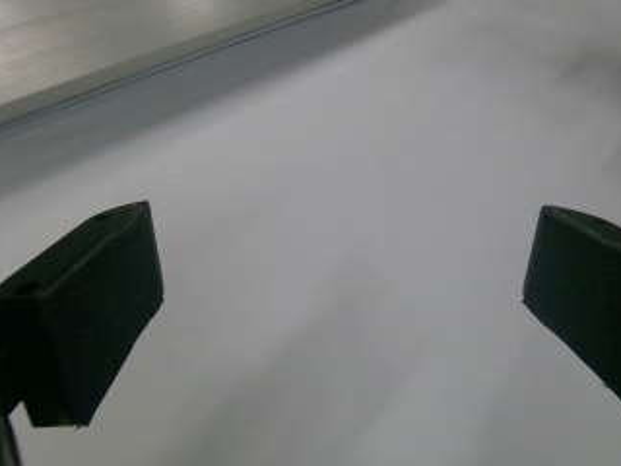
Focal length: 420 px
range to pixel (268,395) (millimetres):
148
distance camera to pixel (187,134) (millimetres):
228
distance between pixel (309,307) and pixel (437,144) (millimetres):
138
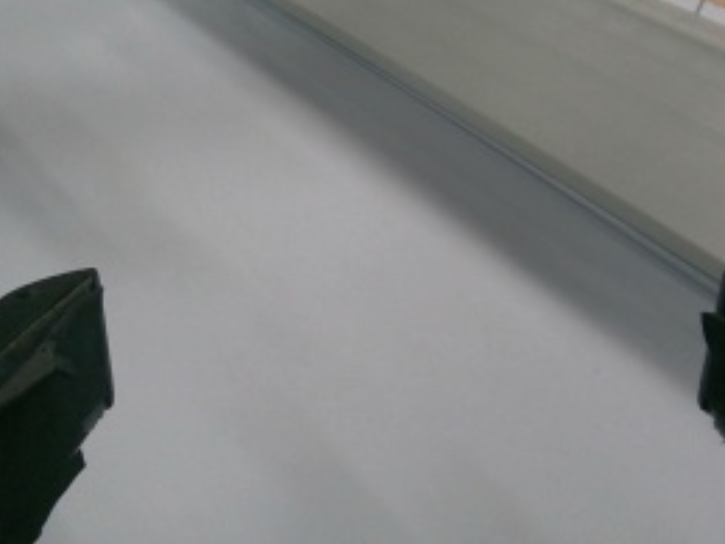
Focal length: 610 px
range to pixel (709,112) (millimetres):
277
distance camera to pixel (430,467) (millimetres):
192
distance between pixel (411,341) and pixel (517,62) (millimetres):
163
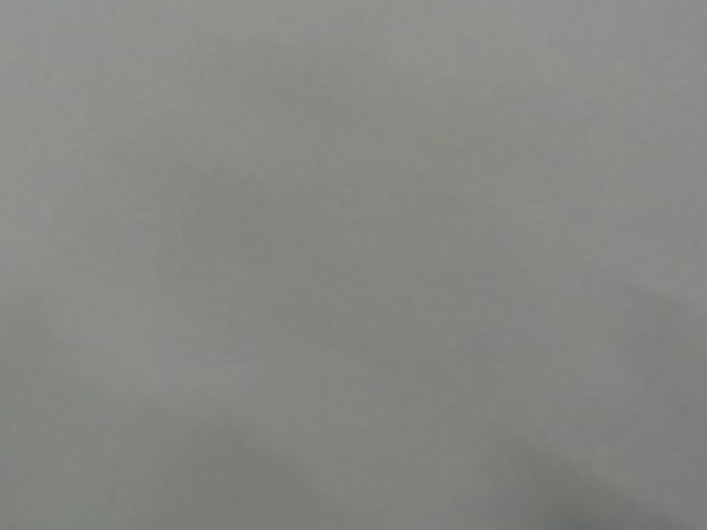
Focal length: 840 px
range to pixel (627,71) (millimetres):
168
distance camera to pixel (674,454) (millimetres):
130
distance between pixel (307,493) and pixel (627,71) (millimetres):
102
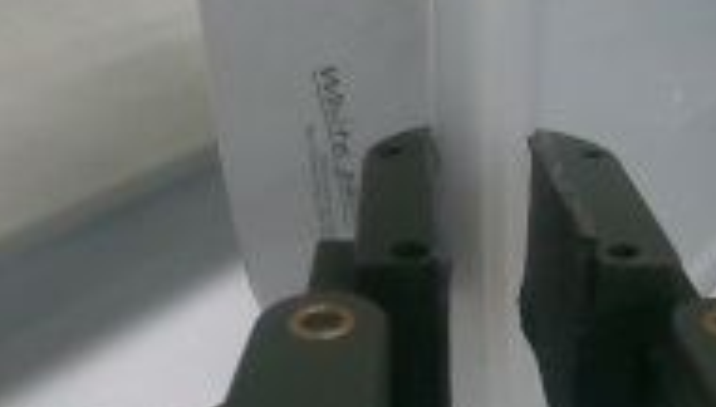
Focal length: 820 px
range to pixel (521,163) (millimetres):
124
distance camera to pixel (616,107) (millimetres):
163
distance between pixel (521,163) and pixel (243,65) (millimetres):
68
